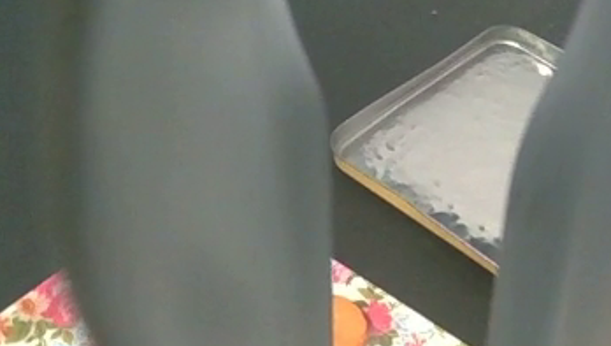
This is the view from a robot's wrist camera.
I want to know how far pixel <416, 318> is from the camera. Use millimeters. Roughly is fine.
approx. 361 mm
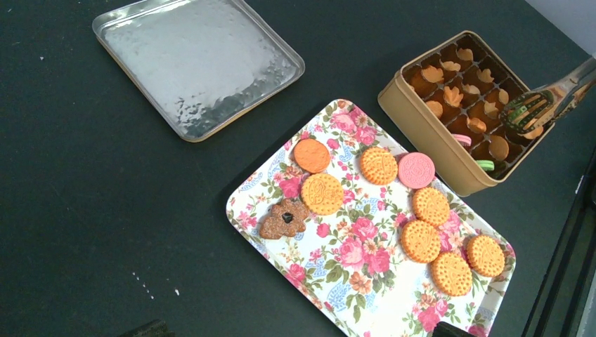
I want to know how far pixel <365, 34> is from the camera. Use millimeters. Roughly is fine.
approx. 461 mm
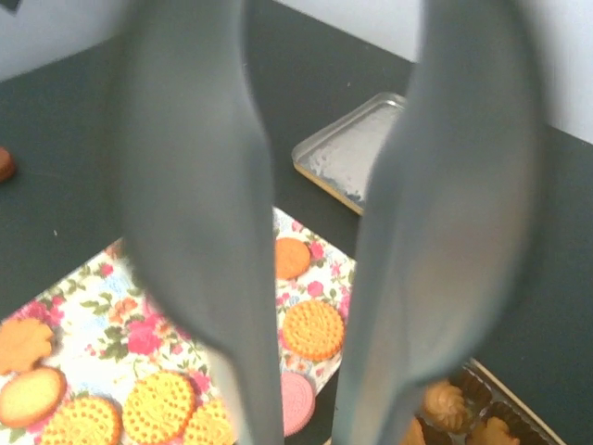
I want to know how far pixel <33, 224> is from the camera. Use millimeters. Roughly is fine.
approx. 379 mm
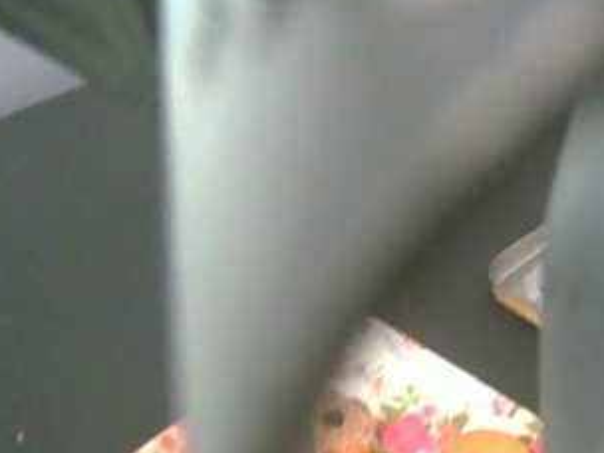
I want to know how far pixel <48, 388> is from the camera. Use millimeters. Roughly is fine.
approx. 445 mm
